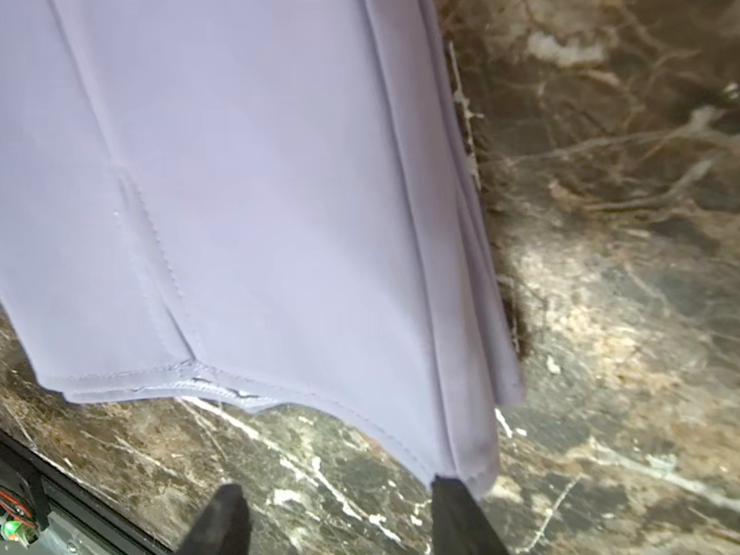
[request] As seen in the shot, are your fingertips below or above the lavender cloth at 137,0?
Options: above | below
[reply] below
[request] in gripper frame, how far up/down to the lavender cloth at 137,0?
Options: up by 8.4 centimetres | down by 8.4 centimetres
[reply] up by 8.4 centimetres
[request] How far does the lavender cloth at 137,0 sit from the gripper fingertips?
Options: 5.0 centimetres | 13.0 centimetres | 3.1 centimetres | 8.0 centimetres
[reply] 13.0 centimetres
